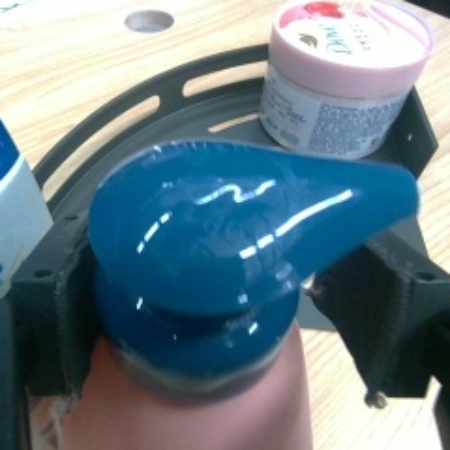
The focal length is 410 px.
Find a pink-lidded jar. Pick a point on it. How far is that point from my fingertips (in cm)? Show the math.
Where the fingertips would meet: at (211, 252), depth ≈ 11.4 cm
Pink-lidded jar: at (351, 47), depth ≈ 23.5 cm
Ahead = object depth - fingertip depth = 23.5 - 11.4 = 12.1 cm
Right of the fingertips ≈ 9.2 cm
Down from the fingertips ≈ -11.1 cm
Distance = sqrt(ahead^2 + right^2 + down^2) = sqrt(12.1^2 + 9.2^2 + (-11.1)^2) = 18.8 cm
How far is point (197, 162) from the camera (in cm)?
5.7
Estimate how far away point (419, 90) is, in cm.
33.4
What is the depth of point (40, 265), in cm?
7.0
